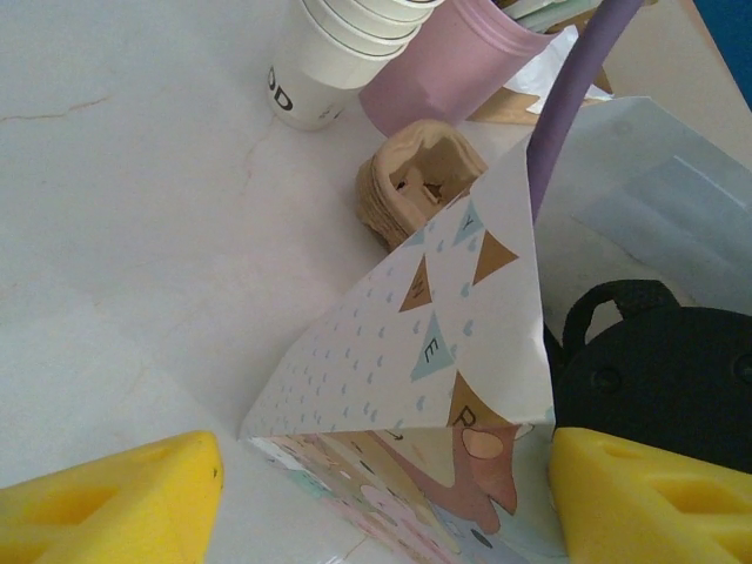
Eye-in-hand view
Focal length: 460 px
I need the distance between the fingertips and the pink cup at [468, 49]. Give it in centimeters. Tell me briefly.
Distance is 33.0 centimetres.
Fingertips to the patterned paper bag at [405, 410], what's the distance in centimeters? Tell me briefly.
Estimated at 1.5 centimetres.
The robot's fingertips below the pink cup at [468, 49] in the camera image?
Yes.
